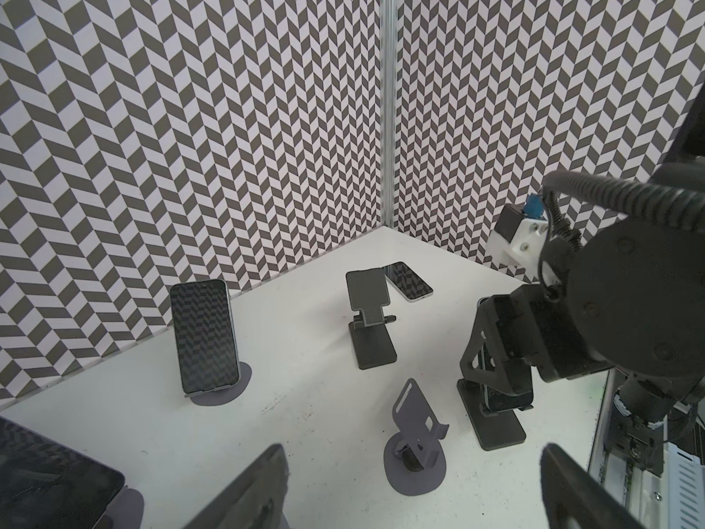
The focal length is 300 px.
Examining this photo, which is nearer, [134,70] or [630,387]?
[630,387]

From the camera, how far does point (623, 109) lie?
48.3 centimetres

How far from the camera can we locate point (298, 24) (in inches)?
24.48

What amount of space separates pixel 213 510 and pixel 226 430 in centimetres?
43.0

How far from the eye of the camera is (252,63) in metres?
0.593

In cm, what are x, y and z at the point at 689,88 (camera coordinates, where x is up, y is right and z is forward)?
(27.3, 54.7, 41.4)

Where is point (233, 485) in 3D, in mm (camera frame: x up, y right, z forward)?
(-51, -29, 76)

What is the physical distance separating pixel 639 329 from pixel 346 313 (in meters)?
0.546

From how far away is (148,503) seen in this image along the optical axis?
37.4cm

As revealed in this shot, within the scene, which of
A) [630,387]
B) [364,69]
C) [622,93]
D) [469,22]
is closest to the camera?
[630,387]

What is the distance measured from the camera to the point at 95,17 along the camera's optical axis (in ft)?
1.498

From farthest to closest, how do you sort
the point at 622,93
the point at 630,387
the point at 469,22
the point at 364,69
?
the point at 364,69, the point at 469,22, the point at 622,93, the point at 630,387

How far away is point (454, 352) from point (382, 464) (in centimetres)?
22.5

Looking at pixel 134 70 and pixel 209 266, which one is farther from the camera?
pixel 209 266

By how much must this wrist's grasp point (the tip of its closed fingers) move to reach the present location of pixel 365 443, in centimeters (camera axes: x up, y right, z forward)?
(-17.9, 0.4, 31.2)

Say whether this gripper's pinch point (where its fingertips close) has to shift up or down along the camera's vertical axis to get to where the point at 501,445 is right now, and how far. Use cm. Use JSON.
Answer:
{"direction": "down", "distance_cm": 18.0}

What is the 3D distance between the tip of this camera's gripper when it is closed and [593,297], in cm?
9.3

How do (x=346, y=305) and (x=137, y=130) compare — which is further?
(x=346, y=305)

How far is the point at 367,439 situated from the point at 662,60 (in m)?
0.732

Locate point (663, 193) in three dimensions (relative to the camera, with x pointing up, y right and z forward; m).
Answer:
(0.020, 0.089, 0.073)

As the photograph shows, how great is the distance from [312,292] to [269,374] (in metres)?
0.218

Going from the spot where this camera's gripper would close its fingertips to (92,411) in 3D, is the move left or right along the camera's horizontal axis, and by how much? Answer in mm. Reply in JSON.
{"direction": "left", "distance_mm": 381}

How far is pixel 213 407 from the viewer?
0.467 meters

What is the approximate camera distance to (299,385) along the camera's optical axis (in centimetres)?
48.5

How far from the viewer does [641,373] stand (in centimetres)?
9.2

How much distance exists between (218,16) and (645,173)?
78.7 centimetres

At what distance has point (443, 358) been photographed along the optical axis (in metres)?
0.509
